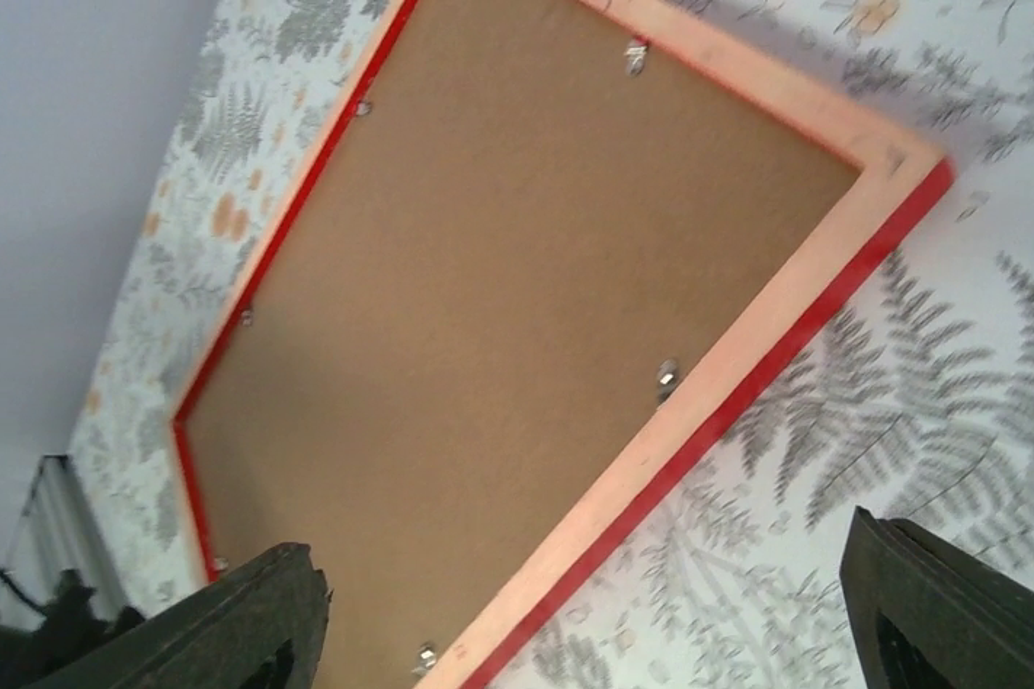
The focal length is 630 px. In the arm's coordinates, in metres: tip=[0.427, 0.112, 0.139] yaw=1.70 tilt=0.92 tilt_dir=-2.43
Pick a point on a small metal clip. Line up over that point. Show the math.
Small metal clip: at (636, 50)
Spot straight below the gripper: (828, 555)
Offset right in the image ≈ -0.050 m
Offset up in the image ≈ 0.201 m
Image right, in the arm's axes = (cos(yaw), sin(yaw)) = (cos(1.70), sin(1.70)) = (-0.129, 0.992)
Image up, in the arm's axes = (-sin(yaw), cos(yaw)) = (-0.992, -0.129)
Move = offset right × image right + offset up × image up = -0.050 × (-0.129, 0.992) + 0.201 × (-0.992, -0.129) = (-0.193, -0.076) m
New position = tip + move = (0.427, 0.112) + (-0.193, -0.076) = (0.234, 0.036) m
Distance to move = √((-0.193)² + (-0.076)²) = 0.207 m
Already lined up (within 0.02 m)? 0.207 ≥ 0.02, so no
